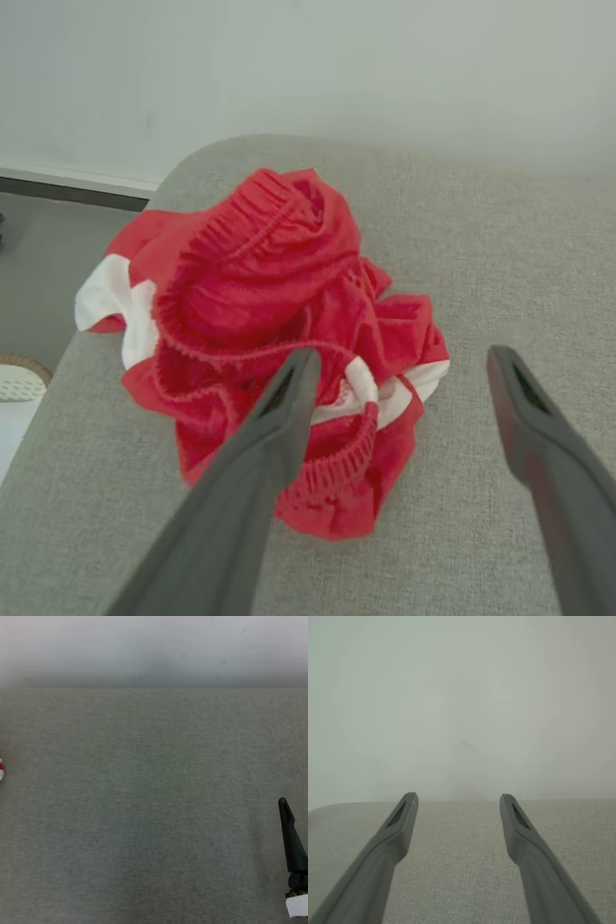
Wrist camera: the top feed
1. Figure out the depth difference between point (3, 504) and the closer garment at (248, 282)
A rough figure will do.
Around 0.06 meters deeper.
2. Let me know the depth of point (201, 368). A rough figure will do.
Around 0.19 meters.
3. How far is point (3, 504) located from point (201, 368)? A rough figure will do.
I get 0.13 meters.
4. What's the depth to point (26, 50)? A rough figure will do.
Somewhere near 0.57 meters.
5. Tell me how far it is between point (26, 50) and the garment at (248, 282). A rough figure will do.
About 0.60 meters, straight-line.
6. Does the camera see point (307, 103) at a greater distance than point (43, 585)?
Yes.
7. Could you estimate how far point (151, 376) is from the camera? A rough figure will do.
I'd estimate 0.20 meters.
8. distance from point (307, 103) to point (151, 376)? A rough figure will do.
About 0.42 meters.
